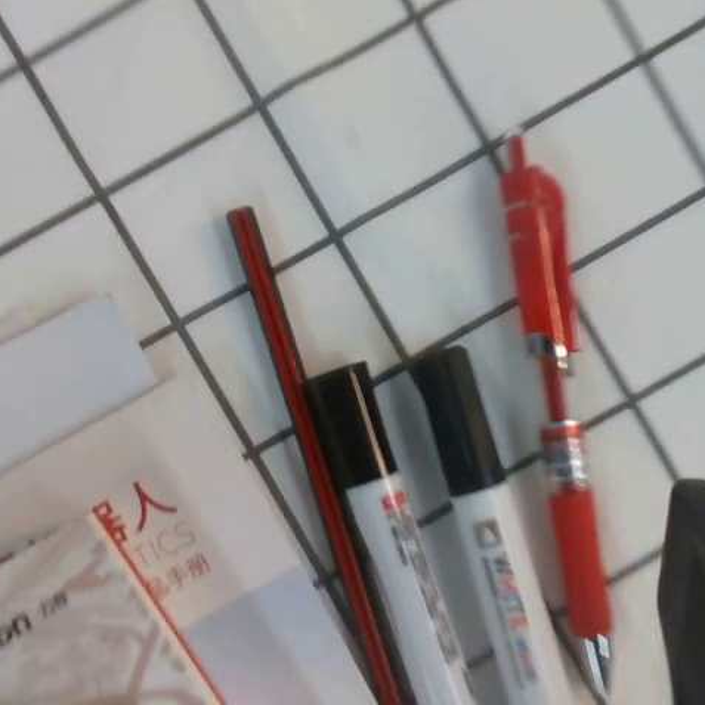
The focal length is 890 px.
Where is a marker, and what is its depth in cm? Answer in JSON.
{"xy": [518, 620], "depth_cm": 22.6}
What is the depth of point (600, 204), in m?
0.242
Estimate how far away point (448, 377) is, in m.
0.228
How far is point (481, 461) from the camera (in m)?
0.227
